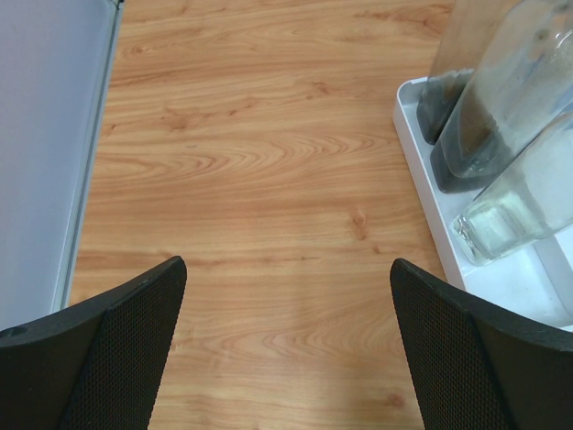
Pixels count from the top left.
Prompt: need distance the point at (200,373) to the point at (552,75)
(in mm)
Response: About 368 mm

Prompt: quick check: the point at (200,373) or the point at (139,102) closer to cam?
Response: The point at (200,373)

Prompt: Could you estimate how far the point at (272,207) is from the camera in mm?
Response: About 398 mm

